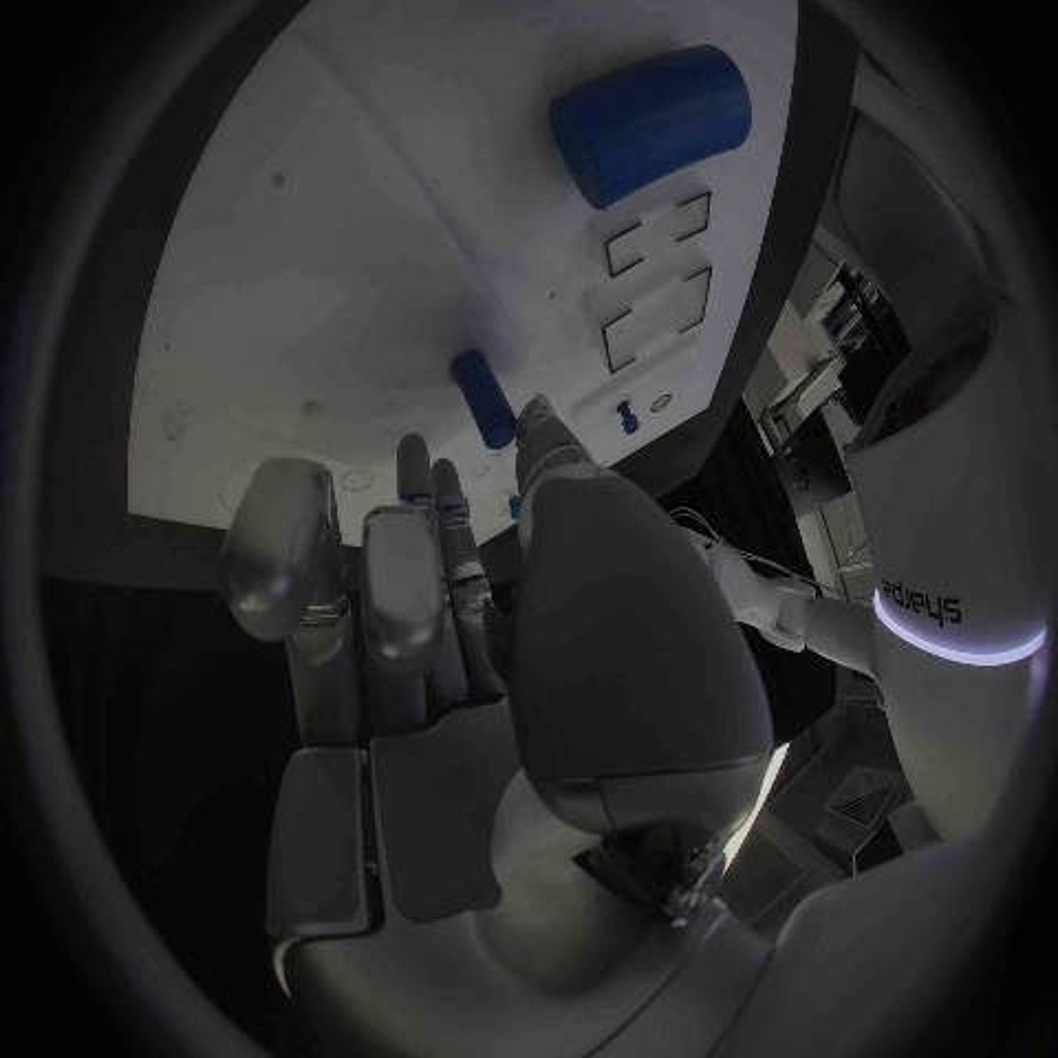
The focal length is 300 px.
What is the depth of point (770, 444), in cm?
108.1
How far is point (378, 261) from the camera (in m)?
0.074
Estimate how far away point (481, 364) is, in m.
0.124
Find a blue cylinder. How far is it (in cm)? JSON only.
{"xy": [490, 408], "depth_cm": 11.8}
